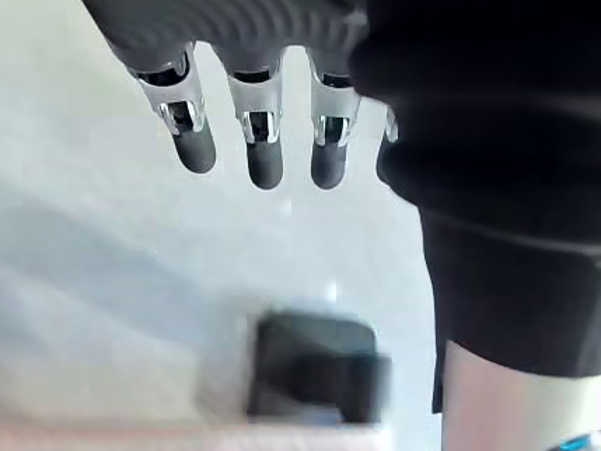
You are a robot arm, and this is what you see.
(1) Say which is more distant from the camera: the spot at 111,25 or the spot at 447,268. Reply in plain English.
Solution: The spot at 111,25 is deeper.
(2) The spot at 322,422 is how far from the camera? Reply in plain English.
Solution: 0.161 m or so.
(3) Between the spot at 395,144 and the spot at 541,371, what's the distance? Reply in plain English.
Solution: It's about 0.039 m.
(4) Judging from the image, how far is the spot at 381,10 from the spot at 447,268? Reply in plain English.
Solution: Just about 0.037 m.
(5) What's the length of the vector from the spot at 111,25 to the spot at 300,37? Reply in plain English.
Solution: Approximately 0.036 m.
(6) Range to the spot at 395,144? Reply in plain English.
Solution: It's roughly 0.062 m from the lens.
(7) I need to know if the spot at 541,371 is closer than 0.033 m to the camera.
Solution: no
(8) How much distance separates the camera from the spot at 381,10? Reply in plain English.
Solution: 0.053 m.
